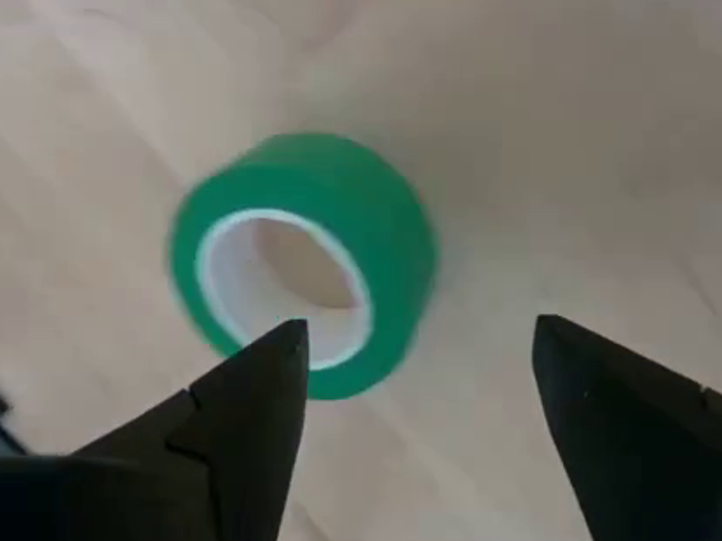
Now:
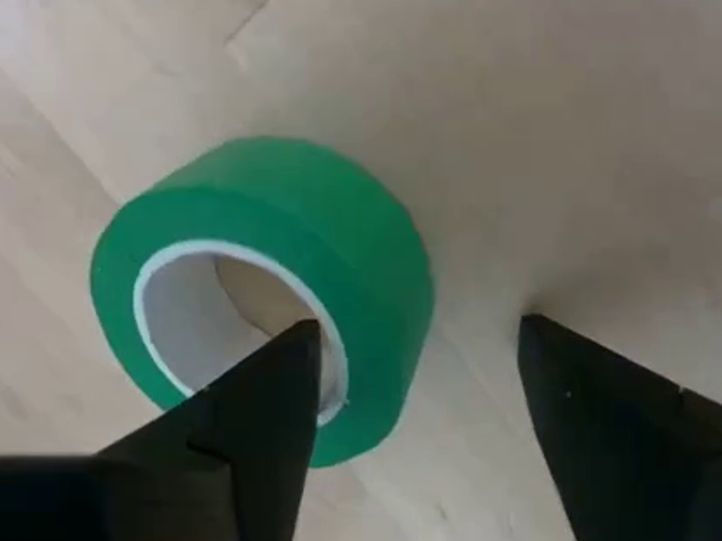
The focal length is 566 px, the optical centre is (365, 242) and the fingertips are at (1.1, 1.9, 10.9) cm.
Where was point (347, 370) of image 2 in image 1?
[372, 316]
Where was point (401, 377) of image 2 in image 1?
[411, 320]
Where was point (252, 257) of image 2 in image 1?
[296, 222]
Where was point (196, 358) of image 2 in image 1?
[257, 311]
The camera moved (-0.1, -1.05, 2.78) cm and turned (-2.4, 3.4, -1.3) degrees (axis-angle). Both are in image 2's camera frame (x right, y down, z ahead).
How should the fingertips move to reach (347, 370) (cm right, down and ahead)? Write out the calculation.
Match in image 1: (372, 316)
Lens distortion: small
Without the rotation = (372, 316) rotated by (2.4, -3.4, 1.3) degrees = (337, 292)
Shift in y = 292 - 370 = -78 px
Pixels from centre = 292 - 242 = 50 px
Depth = (focal length * move down - pixels from centre * move ahead) / shift = (566 * (-1.05) - 50 * 2.78) / (-78) = (-594.3 - 139) / (-78) = -733.3 / (-78) = 9.4 cm
Right of the camera = (x - centre x) * depth / focal length = (347 - 365) * 9.4 / 566 = -0.3 cm
Down from the camera = (y - centre y) * depth / focal length = (370 - 242) * 9.4 / 566 = 2.1 cm
From the fingertips = (right, down, depth) - fingertips = (-0.3, 2.1, 9.4) - (1.1, 1.9, 10.9) = (-1.4, 0.2, -1.5) cm
If I closed now, would that point be between the fingertips? yes
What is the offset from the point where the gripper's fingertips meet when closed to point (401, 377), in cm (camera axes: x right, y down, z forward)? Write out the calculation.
Match in image 1: (411, 320)
Lens distortion: small
Without the rotation = (411, 320) rotated by (2.4, -3.4, 1.3) degrees = (376, 296)
Shift in y = 296 - 377 = -81 px
Pixels from centre = 296 - 242 = 54 px
Depth = (focal length * move down - pixels from centre * move ahead) / shift = (566 * (-1.05) - 54 * 2.78) / (-81) = (-594.3 - 150.12) / (-81) = -744.42 / (-81) = 9.2 cm
Right of the camera = (x - centre x) * depth / focal length = (401 - 365) * 9.2 / 566 = 0.6 cm
Down from the camera = (y - centre y) * depth / focal length = (377 - 242) * 9.2 / 566 = 2.2 cm
From the fingertips = (right, down, depth) - fingertips = (0.6, 2.2, 9.2) - (1.1, 1.9, 10.9) = (-0.5, 0.3, -1.7) cm
If I closed now, would that point be between the fingertips? yes
